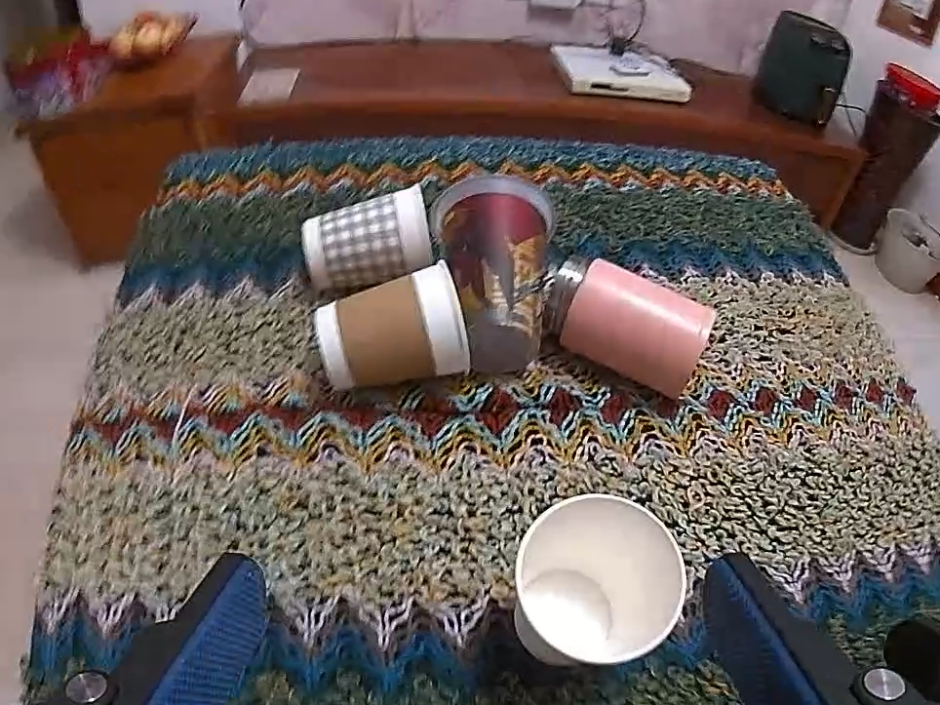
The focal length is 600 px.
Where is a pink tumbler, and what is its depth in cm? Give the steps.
Pixel: (633, 327)
Endpoints: (549, 287), (699, 357)
Apparent size = √((699 − 549)² + (357 − 287)²) = 166 px
Actual size ≈ 10.4 cm
Distance = focal length × actual size ÷ apparent size = 600 × 10.4 ÷ 166 = 37.6 cm
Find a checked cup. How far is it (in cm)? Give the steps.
Pixel: (365, 234)
Endpoints: (305, 263), (428, 225)
Apparent size = √((428 − 305)² + (263 − 225)²) = 129 px
Actual size ≈ 8.8 cm
Distance = focal length × actual size ÷ apparent size = 600 × 8.8 ÷ 129 = 40.9 cm
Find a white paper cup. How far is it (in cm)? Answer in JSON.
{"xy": [599, 580], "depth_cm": 30.0}
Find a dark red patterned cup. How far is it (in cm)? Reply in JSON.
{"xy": [496, 268], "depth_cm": 36.2}
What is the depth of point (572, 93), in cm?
129.7
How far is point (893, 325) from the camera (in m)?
1.471
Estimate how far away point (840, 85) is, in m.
1.287
